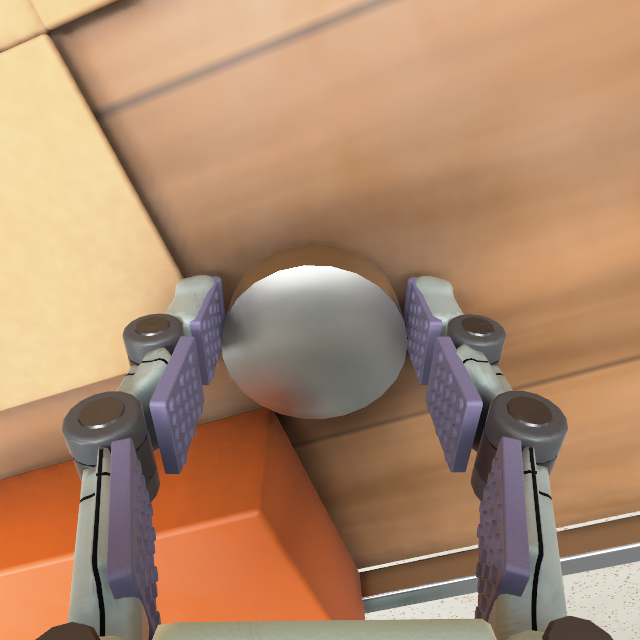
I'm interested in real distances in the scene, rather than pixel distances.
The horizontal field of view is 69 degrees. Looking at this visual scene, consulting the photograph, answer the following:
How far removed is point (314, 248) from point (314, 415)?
5.9 centimetres

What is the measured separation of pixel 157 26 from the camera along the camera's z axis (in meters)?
0.119

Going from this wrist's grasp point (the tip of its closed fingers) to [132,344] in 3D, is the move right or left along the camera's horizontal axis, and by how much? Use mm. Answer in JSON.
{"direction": "left", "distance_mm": 45}

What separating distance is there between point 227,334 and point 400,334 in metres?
0.054

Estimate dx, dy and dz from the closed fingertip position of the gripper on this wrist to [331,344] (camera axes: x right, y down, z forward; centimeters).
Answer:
(0.5, 0.4, 0.7)

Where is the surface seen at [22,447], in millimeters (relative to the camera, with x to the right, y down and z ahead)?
(-126, 54, 197)

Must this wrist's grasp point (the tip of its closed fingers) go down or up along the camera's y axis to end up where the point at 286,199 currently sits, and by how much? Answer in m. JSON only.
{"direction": "up", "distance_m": 0.041}

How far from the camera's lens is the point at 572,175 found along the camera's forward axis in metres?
0.141

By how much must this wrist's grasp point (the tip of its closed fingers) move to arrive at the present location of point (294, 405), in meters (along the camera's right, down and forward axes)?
(-0.007, 0.026, 0.020)

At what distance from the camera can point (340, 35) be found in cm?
12.1

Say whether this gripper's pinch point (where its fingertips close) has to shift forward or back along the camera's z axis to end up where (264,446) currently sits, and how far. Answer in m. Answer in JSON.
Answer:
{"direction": "forward", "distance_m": 0.027}

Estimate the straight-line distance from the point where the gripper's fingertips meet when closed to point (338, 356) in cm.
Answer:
1.4

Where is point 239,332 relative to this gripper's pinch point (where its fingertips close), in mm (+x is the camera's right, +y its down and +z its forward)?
(-24, 0, 5)

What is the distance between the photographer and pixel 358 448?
200 mm

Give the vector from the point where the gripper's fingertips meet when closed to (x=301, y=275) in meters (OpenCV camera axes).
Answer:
(-0.004, -0.017, -0.004)

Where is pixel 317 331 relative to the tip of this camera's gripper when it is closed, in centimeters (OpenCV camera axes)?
(0.1, 0.0, 0.4)

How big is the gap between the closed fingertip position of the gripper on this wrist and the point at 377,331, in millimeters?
20

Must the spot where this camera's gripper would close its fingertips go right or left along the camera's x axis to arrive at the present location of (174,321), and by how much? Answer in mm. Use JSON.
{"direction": "left", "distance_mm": 37}

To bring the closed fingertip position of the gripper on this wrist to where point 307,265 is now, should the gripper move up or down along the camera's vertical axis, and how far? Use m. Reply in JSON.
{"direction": "up", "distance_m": 0.020}

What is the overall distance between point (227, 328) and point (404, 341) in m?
0.056
